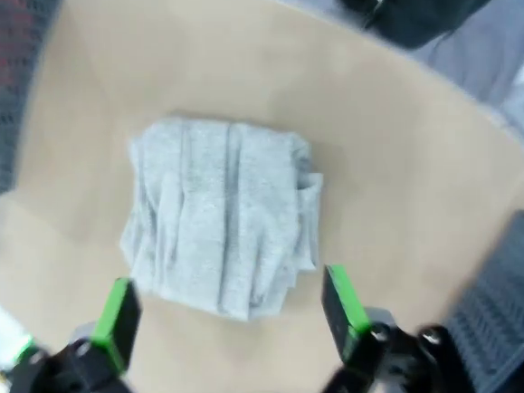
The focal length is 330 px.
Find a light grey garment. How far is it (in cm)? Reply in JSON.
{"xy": [223, 217], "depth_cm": 26.4}
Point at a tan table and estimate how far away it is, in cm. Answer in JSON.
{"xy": [390, 170], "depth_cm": 27.9}
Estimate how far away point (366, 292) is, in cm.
31.5
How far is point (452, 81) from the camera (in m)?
0.985
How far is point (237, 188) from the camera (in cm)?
26.4
